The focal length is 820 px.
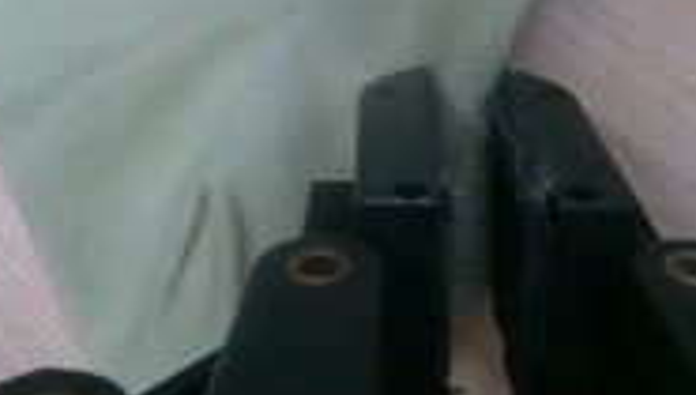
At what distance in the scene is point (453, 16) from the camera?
93mm

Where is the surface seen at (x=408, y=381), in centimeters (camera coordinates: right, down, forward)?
(0.6, 1.7, 8.0)

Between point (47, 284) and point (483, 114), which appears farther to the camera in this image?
point (47, 284)

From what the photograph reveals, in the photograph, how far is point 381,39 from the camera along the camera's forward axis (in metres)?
0.10

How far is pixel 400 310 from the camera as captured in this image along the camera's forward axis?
0.08 m

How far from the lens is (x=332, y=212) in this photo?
0.08m

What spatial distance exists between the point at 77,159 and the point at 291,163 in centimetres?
3.5

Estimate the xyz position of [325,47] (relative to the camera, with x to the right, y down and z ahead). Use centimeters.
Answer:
(-0.3, -1.9, 10.1)

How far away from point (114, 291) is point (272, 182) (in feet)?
0.11

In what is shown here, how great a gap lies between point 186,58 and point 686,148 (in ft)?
0.23

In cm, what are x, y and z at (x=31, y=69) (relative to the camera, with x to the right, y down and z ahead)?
(-4.4, -1.8, 11.5)

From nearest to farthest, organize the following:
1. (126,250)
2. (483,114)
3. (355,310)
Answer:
(355,310)
(483,114)
(126,250)

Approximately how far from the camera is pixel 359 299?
0.221 ft

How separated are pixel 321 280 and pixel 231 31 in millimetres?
57

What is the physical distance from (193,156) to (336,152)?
1.09 inches

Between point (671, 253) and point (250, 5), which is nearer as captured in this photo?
point (671, 253)

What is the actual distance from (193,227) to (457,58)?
0.127 feet

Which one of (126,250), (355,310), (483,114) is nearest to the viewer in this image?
(355,310)

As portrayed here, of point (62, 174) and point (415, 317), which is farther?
point (62, 174)

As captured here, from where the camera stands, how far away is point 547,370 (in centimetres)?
8.0

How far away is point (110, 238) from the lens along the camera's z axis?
11.4 cm

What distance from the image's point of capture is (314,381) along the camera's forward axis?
5.9 cm

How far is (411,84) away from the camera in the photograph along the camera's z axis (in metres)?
0.09
